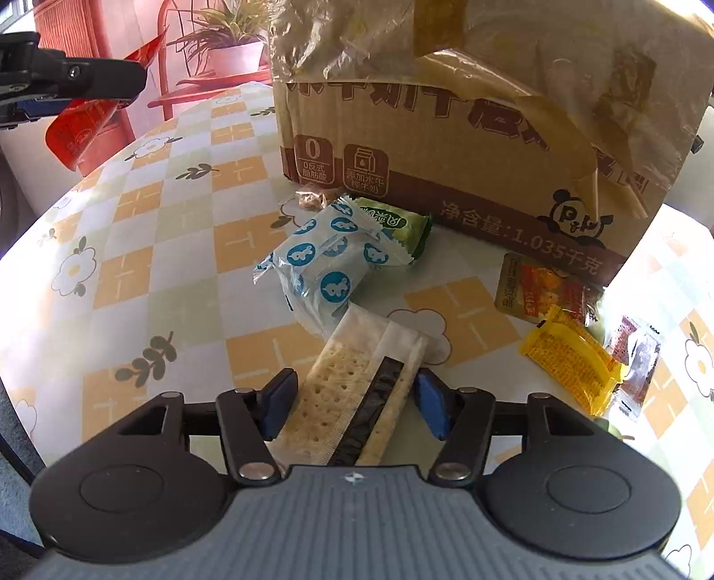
In this image, which is closer: the green packet at (397, 223) or the cardboard box at (469, 134)?
Answer: cardboard box
Say the depth of the blue-and-white packet at (325, 272). Give it in centimetres.
Answer: 17.7
Need the closer of the gold-and-red packet at (536, 286) and the yellow packet at (576, 362) to the camera.
Answer: yellow packet
How far is the surface at (226, 273) from me, looking through this camera? Give it in centimetres.
Answer: 21.5
I'm wondering how far the green packet at (397, 223) is from the checked tablecloth at (155, 268). Give it in centimetres.
Answer: 18.1
